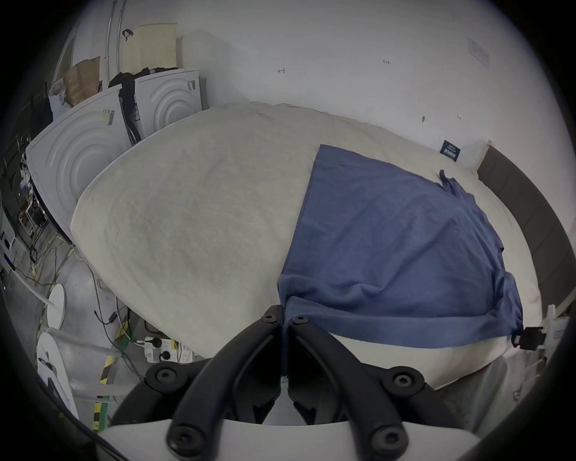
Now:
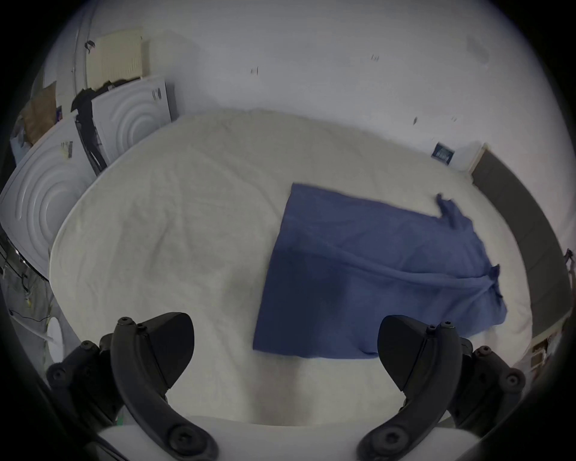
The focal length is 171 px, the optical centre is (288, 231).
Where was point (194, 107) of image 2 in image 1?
[224, 101]
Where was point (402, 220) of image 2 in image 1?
[408, 177]
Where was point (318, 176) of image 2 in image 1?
[339, 144]
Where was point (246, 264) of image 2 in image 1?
[289, 180]
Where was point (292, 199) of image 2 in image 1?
[321, 152]
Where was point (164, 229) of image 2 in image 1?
[217, 162]
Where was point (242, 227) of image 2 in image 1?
[284, 162]
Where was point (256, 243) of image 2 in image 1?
[296, 170]
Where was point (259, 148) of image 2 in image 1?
[291, 126]
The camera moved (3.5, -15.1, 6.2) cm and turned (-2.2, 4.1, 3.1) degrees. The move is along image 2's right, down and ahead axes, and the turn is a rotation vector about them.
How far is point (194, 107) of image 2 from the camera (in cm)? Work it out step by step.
Match in image 1: (224, 101)
Lens distortion: too large to triangulate
Depth by eye ~ 87.1 cm
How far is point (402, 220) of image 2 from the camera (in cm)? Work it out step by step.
Match in image 1: (408, 177)
Lens distortion: too large to triangulate
Depth by eye ~ 32.5 cm
